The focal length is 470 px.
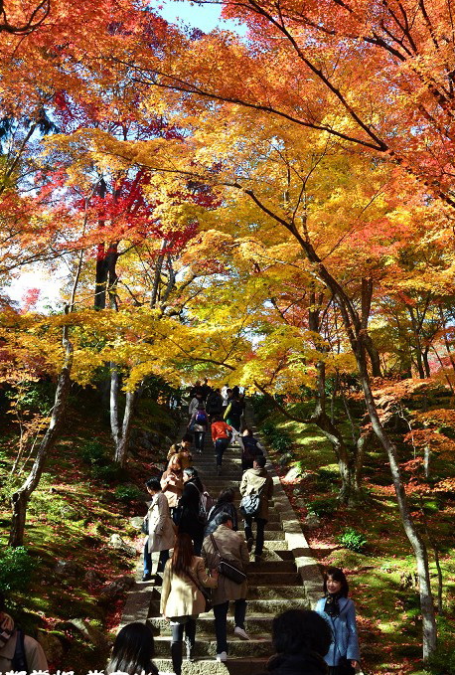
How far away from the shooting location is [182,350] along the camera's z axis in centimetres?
1022

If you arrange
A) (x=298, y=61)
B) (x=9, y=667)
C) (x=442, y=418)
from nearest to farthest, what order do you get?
(x=9, y=667) → (x=298, y=61) → (x=442, y=418)

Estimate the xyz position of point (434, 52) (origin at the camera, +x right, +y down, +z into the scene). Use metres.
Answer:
(2.42, -3.33, 5.38)

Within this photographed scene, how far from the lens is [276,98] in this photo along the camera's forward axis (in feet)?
22.9

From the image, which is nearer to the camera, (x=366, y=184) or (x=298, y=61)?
(x=298, y=61)

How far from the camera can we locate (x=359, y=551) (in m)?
9.97

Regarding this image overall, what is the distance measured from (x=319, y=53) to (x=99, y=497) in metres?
10.6

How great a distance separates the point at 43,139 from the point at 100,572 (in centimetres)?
1049

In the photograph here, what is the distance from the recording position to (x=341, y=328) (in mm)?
15645

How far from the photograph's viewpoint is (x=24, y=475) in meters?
11.3

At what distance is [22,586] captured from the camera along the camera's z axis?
6.49 meters

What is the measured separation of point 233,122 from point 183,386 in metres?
17.1

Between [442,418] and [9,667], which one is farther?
[442,418]

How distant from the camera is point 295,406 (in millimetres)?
21685

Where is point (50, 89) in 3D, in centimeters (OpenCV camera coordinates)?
(-345, -481, 909)

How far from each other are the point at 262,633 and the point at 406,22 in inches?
330

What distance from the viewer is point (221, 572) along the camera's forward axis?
5886 millimetres

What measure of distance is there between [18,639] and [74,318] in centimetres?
646

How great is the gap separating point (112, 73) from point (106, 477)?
9.71m

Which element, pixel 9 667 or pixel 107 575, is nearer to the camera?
pixel 9 667

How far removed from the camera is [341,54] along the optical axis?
6.88m

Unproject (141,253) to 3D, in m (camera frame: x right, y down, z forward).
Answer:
(-2.72, -2.68, 14.82)

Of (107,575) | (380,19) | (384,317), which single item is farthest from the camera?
(384,317)
